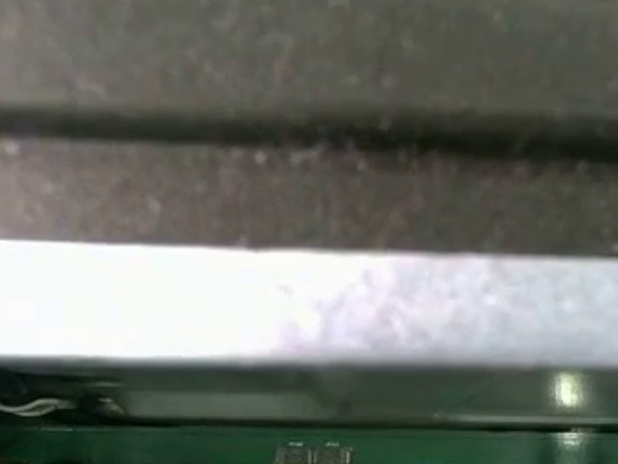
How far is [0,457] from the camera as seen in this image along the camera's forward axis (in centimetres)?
17.3

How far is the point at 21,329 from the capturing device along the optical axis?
32 mm

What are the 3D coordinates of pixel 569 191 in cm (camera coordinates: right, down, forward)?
(1.2, -0.2, 3.3)

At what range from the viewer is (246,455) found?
6.73 inches

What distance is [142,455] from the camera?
0.564 ft

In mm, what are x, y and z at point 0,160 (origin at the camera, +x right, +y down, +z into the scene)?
(-13, -3, 34)

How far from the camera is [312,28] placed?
0.112 feet

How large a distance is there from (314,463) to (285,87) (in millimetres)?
150

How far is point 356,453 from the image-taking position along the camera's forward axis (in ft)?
0.560

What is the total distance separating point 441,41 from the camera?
34mm

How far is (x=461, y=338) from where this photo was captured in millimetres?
32

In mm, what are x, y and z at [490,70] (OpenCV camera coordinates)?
(8, -7, 34)

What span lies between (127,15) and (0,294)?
13mm

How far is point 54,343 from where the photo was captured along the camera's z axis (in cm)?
3.2

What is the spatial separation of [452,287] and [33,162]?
19 mm
